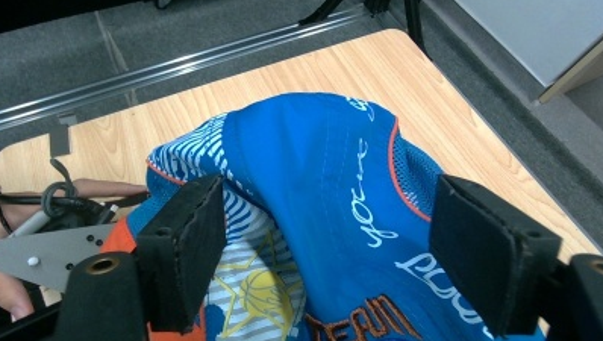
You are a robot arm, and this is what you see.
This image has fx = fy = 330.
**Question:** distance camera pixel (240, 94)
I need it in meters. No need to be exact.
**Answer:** Depth: 0.46 m.

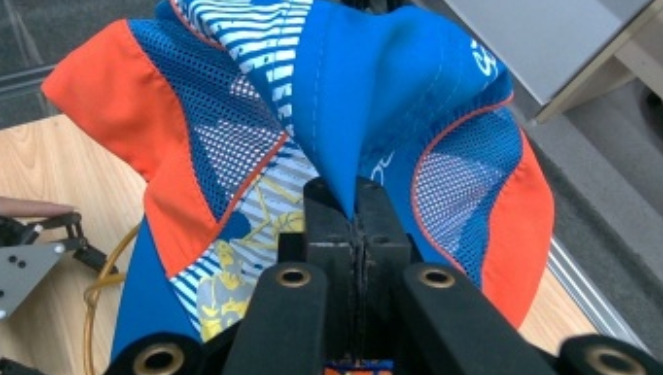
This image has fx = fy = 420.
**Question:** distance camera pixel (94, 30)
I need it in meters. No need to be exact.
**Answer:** Depth: 1.29 m.

